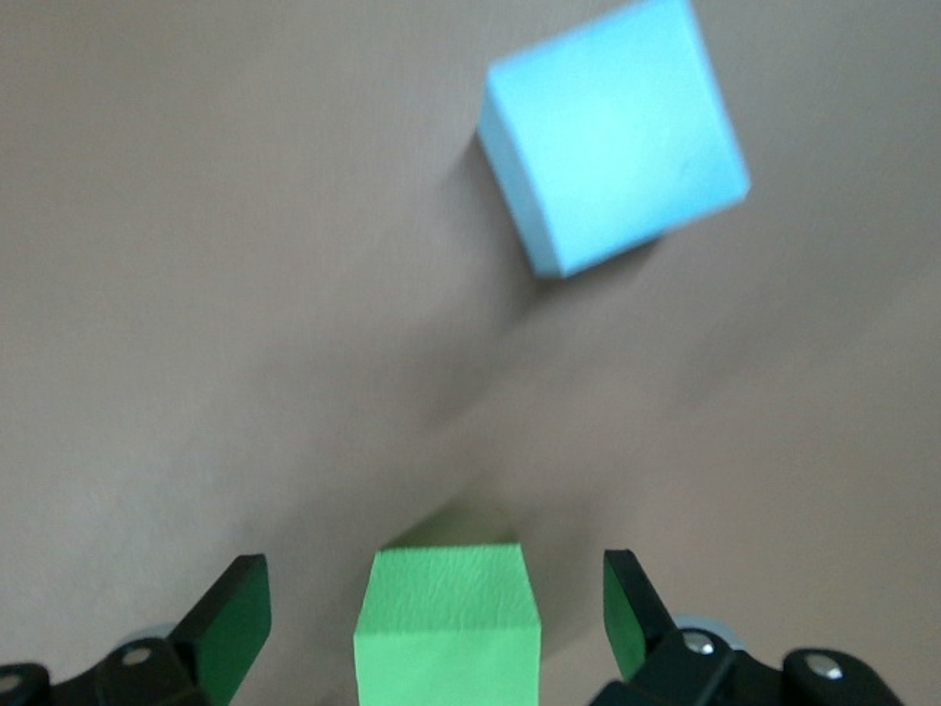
Which direction, right or left as seen in the image, should the green block seen at <449, 631> be nudged to get it closer to the light blue block seen at <606, 133>?
Answer:
right
If someone said the green block seen at <449, 631> is to the right of the light blue block seen at <606, 133> in this photo, would they be wrong?
Answer:
yes
